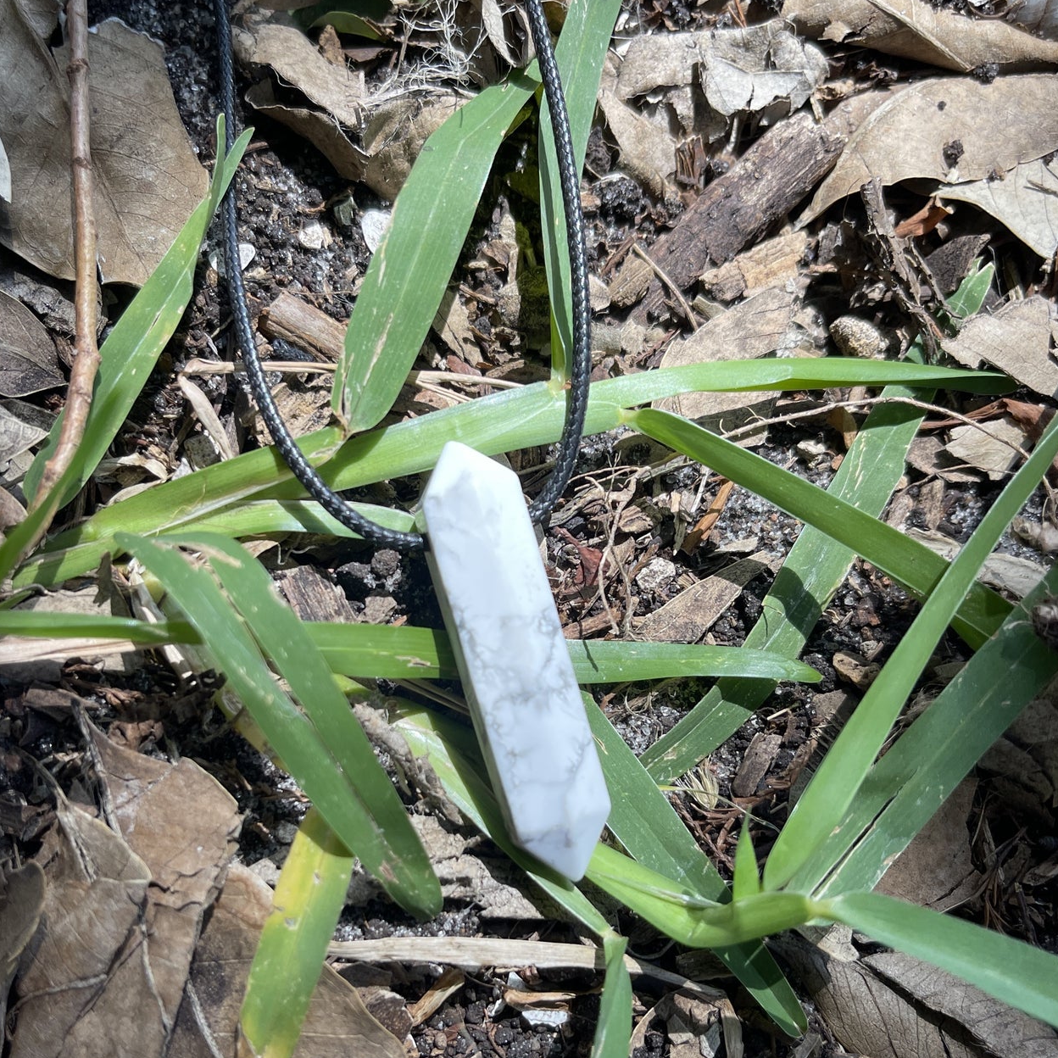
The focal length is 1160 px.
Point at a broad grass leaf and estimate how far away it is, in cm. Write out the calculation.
Position in the image: (456, 423)
Edges: (23, 570), (1007, 379)
Size in pixels = √((1007 − 23)² + (570 − 379)²) = 1002 px
Actual size ≈ 8.9 cm
Depth = focal length × actual size ÷ size in pixels = 1160 × 8.9 ÷ 1002 = 10.3 cm
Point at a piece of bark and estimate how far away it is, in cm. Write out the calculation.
Position in the image: (734, 208)
Edges: (619, 304), (832, 125)
Size in pixels = √((832 − 619)² + (304 − 125)²) = 278 px
Actual size ≈ 2.8 cm
Depth = focal length × actual size ÷ size in pixels = 1160 × 2.8 ÷ 278 = 11.7 cm
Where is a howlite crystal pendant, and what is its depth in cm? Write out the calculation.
Position in the image: (514, 659)
Edges: (451, 442), (576, 877)
Size in pixels = √((576 − 451)² + (877 − 442)²) = 453 px
Actual size ≈ 3.6 cm
Depth = focal length × actual size ÷ size in pixels = 1160 × 3.6 ÷ 453 = 9.2 cm
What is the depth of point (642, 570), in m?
0.11
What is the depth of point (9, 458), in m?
0.10
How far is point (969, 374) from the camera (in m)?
0.11
